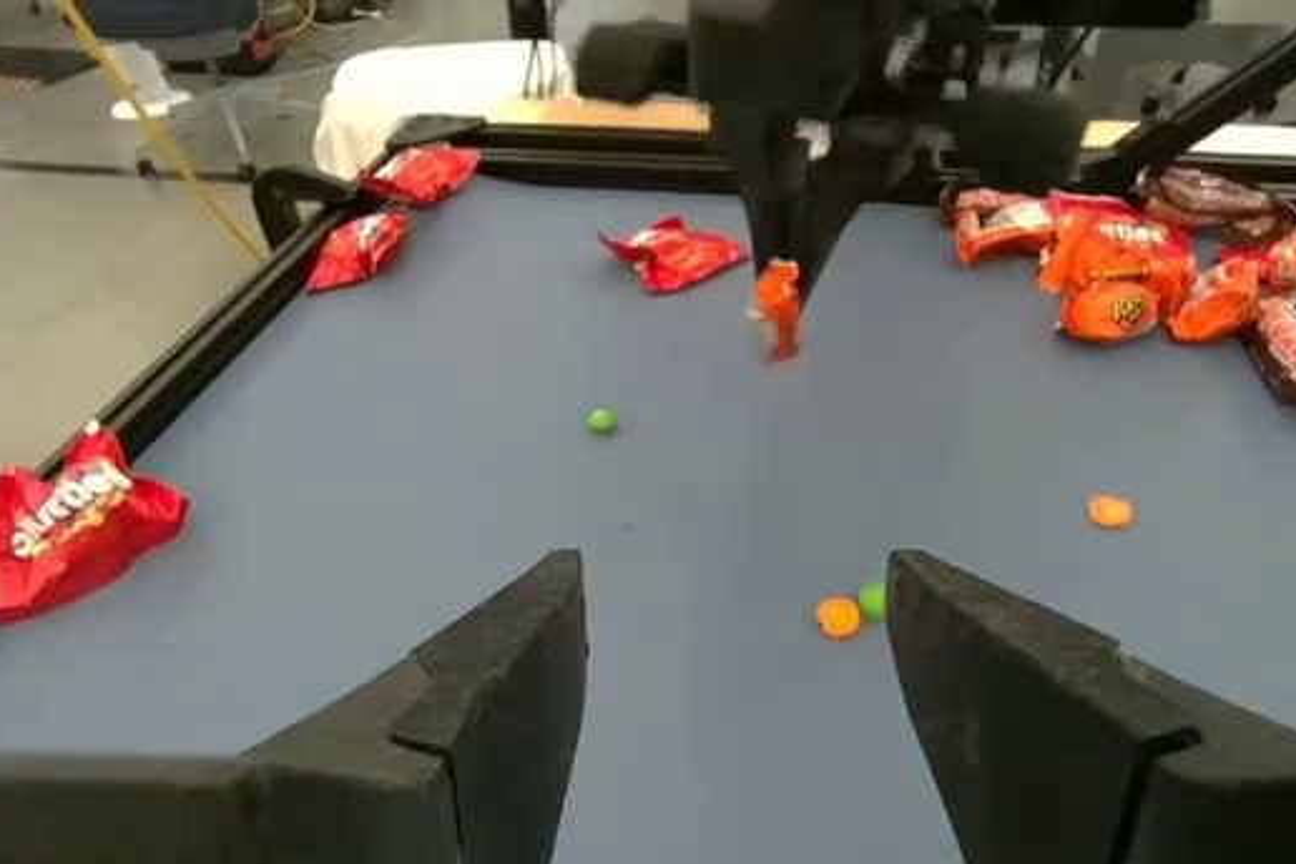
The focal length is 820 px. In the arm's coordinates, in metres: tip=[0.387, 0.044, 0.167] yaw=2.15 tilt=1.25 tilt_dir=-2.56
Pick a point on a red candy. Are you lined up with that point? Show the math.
Red candy: pixel (69, 528)
Spot straight below the gripper: below the picture
Offset right in the picture ≈ -0.255 m
Offset up in the picture ≈ 0.164 m
Picture right, in the arm's axes = (cos(yaw), sin(yaw)) = (cos(2.15), sin(2.15)) = (-0.547, 0.837)
Picture up, in the arm's axes = (-sin(yaw), cos(yaw)) = (-0.837, -0.547)
Move = offset right * picture right + offset up * picture up = -0.255 * (-0.547, 0.837) + 0.164 * (-0.837, -0.547) = (0.002, -0.303) m
Goal = tip + move = (0.387, 0.044) + (0.002, -0.303) = (0.389, -0.259) m
Length of the move = sqrt(0.002^2 + (-0.303)^2) = 0.303 m
Lined up (within 0.02 m)? 0.303 >= 0.02, so no
